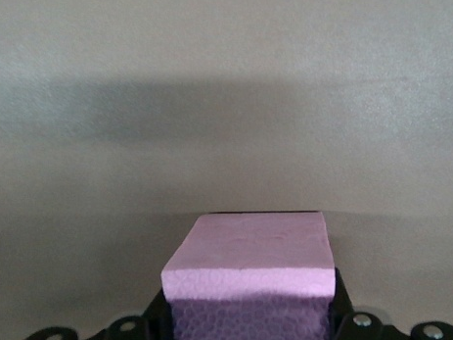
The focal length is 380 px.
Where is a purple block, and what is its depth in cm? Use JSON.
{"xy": [249, 279], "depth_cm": 12.3}
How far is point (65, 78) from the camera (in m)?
0.18
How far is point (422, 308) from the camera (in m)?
0.20
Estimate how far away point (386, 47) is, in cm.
18.0
